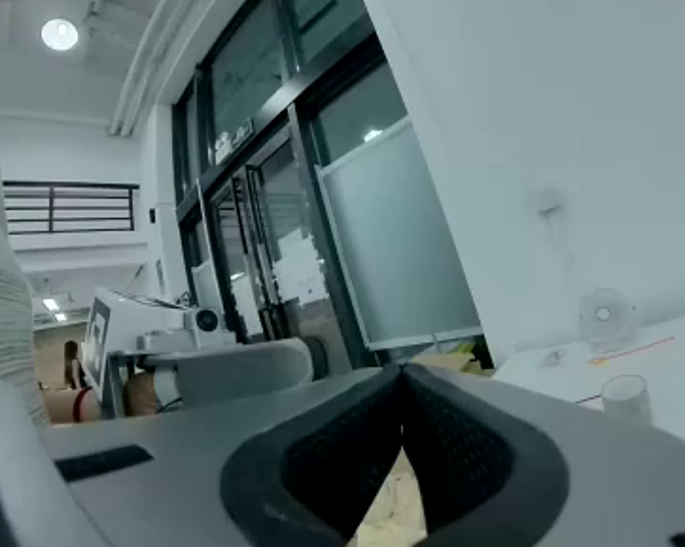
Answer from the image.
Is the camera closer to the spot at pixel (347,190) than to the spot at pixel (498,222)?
no
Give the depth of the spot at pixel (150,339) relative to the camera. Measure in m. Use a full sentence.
The range from the camera to the spot at pixel (150,339) is 0.169m.
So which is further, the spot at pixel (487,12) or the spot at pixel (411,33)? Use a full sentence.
Of the pair the spot at pixel (487,12) and the spot at pixel (411,33), the one farther out is the spot at pixel (411,33).
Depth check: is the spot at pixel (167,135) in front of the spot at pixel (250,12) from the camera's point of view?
no
